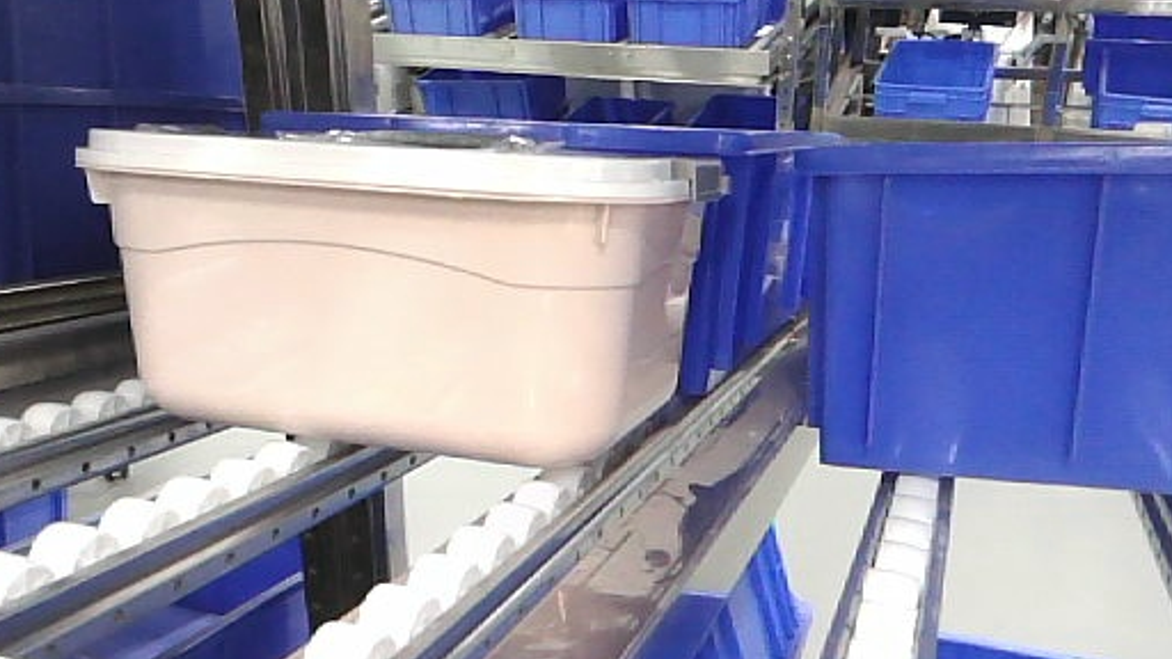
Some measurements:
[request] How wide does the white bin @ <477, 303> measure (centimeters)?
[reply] 14.9 cm
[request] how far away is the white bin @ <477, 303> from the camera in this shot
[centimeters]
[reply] 53.0 cm
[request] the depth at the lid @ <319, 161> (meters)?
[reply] 0.520 m
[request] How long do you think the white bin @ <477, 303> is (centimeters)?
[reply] 29.1 cm
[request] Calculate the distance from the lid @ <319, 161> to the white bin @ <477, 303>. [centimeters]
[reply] 9.5 cm
